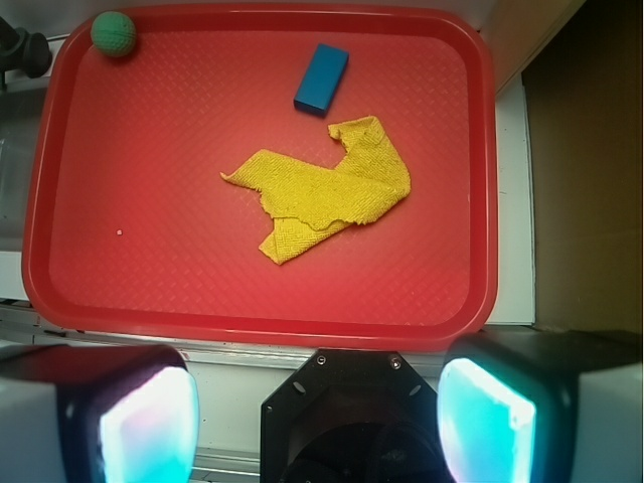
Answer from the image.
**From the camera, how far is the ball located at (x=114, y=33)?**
Looks like 29.3 centimeters.

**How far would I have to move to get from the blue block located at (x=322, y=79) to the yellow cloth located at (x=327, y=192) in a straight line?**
It's about 10.3 centimeters.

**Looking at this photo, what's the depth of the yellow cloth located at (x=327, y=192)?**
29.2 centimeters, roughly.

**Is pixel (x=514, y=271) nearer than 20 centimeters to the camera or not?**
no

